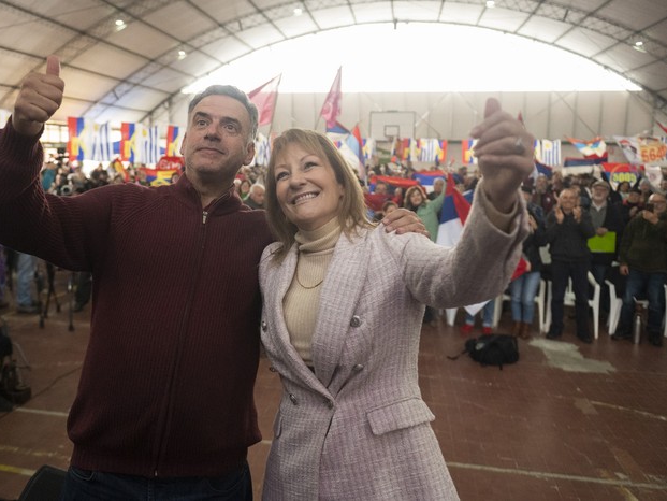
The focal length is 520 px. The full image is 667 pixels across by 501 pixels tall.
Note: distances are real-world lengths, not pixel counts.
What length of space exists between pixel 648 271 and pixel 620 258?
0.40 m

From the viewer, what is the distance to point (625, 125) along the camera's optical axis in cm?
2858

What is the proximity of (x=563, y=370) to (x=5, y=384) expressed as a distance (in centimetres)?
584

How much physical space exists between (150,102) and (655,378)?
31.4m

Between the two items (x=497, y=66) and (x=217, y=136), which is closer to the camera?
(x=217, y=136)

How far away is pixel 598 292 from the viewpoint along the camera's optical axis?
24.8 feet

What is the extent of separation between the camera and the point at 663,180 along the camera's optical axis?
11.7m

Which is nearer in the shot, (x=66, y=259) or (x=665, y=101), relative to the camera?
(x=66, y=259)

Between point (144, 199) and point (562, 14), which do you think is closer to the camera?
point (144, 199)

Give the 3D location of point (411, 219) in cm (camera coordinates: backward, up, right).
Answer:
(-170, 10, 26)

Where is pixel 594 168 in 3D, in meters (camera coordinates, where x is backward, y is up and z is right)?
(-14.36, 2.25, 7.13)

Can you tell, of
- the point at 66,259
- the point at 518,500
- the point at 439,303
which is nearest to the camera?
the point at 439,303

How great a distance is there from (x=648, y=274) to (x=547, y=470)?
459cm

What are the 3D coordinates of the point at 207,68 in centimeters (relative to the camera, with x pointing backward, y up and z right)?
(-3088, 1092, -755)

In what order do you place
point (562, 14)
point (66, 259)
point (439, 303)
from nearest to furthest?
point (439, 303) → point (66, 259) → point (562, 14)

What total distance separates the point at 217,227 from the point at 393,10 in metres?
29.1

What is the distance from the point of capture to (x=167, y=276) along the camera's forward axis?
166 centimetres

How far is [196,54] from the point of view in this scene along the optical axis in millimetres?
27706

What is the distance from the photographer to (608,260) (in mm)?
7801

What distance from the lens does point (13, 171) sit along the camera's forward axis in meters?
1.38

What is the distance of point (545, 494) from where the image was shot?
141 inches

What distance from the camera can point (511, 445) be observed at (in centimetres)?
423

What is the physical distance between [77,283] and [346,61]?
80.7 ft
